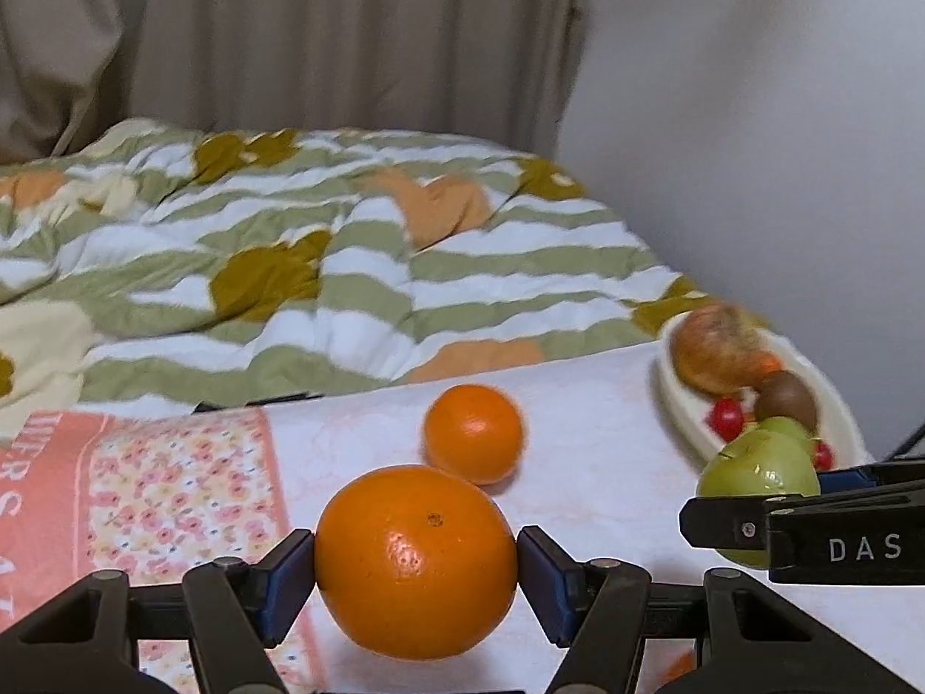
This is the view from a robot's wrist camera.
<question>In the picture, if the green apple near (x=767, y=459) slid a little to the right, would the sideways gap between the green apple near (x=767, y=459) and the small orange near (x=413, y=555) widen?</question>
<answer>Yes</answer>
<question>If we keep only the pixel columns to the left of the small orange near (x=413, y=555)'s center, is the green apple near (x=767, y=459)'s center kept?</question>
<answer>No</answer>
